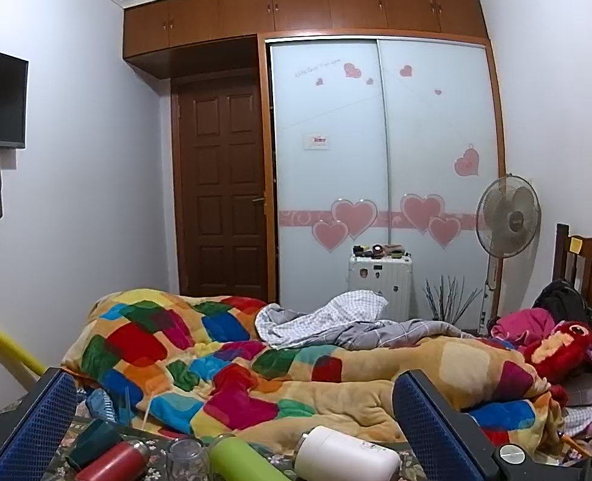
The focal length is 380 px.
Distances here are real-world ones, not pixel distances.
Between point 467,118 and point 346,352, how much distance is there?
1.893m

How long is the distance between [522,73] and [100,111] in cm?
259.0

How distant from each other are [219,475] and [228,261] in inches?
103.36

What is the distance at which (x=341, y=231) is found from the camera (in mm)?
2362

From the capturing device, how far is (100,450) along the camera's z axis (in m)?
0.449

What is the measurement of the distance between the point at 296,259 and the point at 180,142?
4.814ft

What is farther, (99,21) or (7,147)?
(99,21)

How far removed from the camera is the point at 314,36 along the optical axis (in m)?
2.196

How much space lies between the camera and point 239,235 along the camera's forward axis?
3.024 meters

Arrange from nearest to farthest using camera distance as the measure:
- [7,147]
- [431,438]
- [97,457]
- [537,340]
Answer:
1. [431,438]
2. [97,457]
3. [537,340]
4. [7,147]

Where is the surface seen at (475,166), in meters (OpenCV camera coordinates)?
(1.169, -0.484, 2.204)

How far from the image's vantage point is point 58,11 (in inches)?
60.39

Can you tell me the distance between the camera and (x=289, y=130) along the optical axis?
7.647 feet

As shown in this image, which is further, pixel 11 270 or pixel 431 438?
pixel 11 270

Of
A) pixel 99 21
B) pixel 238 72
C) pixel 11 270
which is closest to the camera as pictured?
pixel 11 270

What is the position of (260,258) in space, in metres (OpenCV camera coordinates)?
(-0.288, 0.146, 3.016)

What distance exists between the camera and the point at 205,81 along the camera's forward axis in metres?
2.925

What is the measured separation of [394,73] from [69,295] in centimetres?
236.4

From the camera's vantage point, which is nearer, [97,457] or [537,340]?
[97,457]

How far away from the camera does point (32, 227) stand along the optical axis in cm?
150.5

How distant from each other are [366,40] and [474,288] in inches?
67.80

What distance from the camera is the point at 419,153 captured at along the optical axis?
7.366ft

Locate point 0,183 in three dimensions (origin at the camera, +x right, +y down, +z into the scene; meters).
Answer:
(-1.209, -0.269, 1.210)
